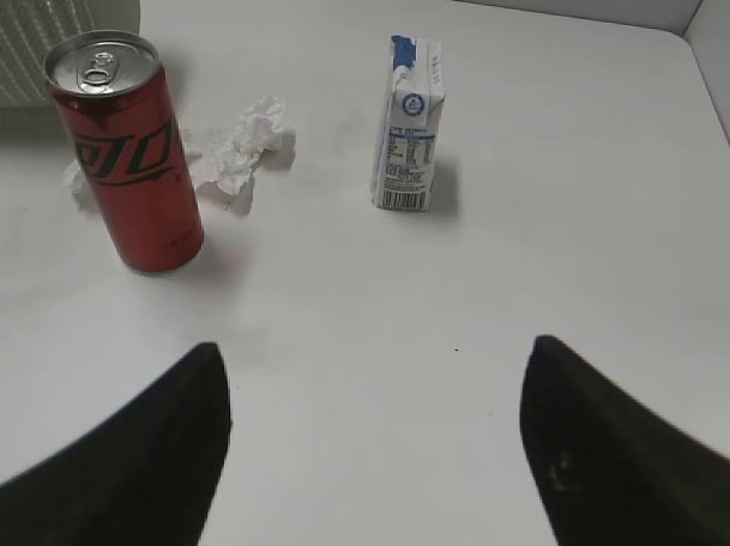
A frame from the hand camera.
How far does the hand need to go straight ahead to be even with the milk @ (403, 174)?
Answer: I'd say 11.5 inches.
Q: lateral offset of the milk from the end effector's fingertips.
Answer: Roughly 0.8 inches to the right for the milk.
